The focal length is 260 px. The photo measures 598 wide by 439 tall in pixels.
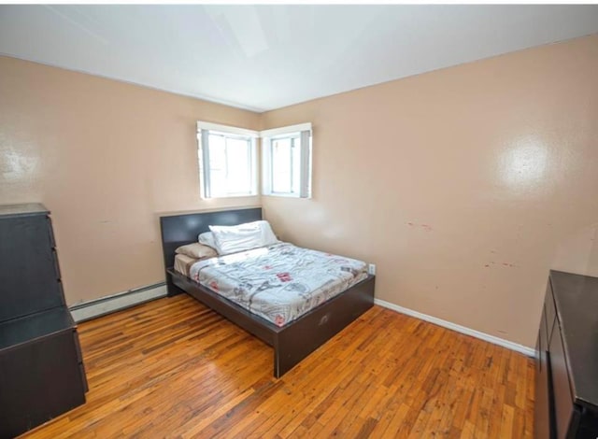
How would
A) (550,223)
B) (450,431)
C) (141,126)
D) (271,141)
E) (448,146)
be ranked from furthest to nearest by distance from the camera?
1. (271,141)
2. (141,126)
3. (448,146)
4. (550,223)
5. (450,431)

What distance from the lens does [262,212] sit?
4.17 metres

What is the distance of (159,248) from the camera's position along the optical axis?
3104mm

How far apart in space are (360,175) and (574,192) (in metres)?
1.71

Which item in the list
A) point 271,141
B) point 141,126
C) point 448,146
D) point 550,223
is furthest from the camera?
point 271,141

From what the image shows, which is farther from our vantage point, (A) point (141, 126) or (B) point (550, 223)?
(A) point (141, 126)

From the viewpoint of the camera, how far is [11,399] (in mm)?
1406

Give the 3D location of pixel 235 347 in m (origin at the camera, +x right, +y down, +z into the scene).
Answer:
(-0.53, 1.09, 2.23)

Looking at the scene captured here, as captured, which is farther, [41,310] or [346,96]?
[346,96]

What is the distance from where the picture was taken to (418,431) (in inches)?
58.8

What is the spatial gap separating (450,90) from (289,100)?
72.1 inches

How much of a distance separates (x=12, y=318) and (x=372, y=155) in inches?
124

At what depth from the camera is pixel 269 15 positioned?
162cm

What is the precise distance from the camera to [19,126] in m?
2.17

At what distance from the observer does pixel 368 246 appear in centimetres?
300

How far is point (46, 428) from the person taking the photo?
1497 millimetres

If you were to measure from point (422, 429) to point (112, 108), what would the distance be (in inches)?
143

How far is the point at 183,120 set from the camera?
315 centimetres

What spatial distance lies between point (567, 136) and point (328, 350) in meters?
2.40

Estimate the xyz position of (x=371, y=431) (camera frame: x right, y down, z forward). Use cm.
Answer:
(41, 121, 149)

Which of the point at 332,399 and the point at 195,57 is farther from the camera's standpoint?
the point at 195,57

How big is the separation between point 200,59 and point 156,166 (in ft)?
4.39

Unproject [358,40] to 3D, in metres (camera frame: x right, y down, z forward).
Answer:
(0.43, -1.30, 1.91)
